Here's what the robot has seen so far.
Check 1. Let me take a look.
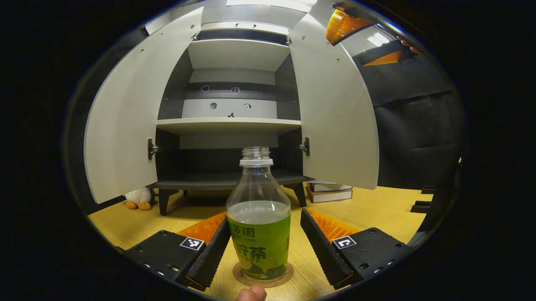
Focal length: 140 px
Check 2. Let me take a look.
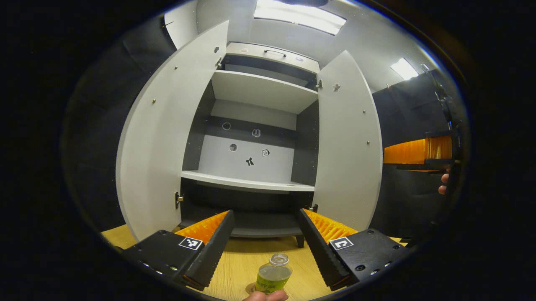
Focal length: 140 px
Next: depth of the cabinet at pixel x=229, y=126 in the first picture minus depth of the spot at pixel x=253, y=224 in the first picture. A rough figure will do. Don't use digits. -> Thirty-two centimetres
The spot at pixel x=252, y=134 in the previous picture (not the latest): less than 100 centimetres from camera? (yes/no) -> Yes
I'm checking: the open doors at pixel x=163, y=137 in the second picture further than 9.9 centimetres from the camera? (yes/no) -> Yes
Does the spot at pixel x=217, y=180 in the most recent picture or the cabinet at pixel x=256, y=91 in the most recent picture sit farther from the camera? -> The cabinet at pixel x=256, y=91 in the most recent picture
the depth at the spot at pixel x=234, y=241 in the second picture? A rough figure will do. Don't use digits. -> Forty-four centimetres
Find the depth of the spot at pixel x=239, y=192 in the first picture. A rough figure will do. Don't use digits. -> Twelve centimetres
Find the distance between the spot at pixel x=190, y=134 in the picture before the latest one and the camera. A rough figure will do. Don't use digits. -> Fifty-three centimetres
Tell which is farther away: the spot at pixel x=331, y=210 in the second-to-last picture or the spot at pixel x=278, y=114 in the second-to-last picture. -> The spot at pixel x=278, y=114 in the second-to-last picture
